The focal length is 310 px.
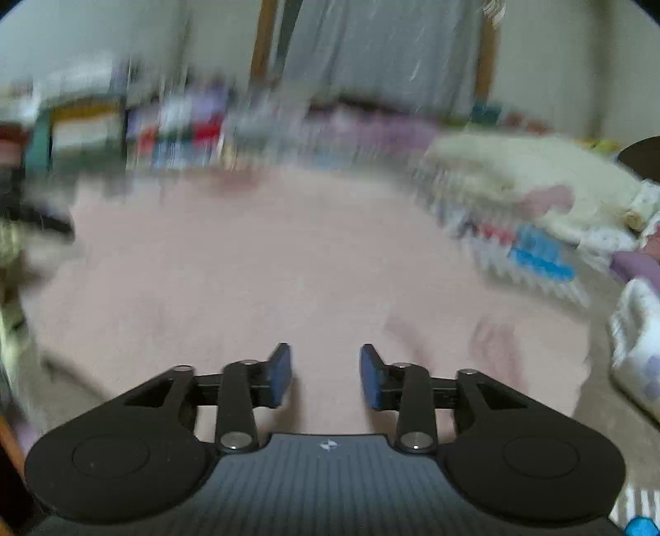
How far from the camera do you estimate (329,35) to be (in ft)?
4.50

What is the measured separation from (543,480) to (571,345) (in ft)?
0.85

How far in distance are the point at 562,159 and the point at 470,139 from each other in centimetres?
34.3

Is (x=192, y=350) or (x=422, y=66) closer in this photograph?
(x=192, y=350)

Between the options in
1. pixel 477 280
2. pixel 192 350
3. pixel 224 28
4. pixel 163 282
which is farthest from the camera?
pixel 224 28

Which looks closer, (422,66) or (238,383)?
(238,383)

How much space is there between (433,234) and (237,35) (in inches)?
86.01

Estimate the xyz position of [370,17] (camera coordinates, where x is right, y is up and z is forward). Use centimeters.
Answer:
(24.6, 148.7, 126.2)

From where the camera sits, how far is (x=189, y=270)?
0.771 feet

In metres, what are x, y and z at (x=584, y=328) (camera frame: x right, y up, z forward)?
(0.276, -0.054, 0.239)

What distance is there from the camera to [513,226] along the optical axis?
0.48m

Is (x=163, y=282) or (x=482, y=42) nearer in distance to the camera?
(x=163, y=282)

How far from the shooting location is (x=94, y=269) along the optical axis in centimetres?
21.5

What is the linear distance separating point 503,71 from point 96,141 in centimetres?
188.4

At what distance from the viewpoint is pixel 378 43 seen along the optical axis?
1.33 m

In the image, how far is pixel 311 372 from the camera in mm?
155

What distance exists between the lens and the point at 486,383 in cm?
7.9

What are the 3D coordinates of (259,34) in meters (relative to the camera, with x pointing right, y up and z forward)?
(-0.459, 1.651, 1.559)

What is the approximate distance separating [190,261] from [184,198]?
171mm

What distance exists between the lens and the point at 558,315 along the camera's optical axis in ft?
0.83

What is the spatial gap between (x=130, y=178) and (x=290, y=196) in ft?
0.98

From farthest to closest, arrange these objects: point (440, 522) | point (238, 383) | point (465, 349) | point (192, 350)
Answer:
point (465, 349) > point (192, 350) > point (238, 383) > point (440, 522)

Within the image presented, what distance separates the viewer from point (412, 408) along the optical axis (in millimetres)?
69
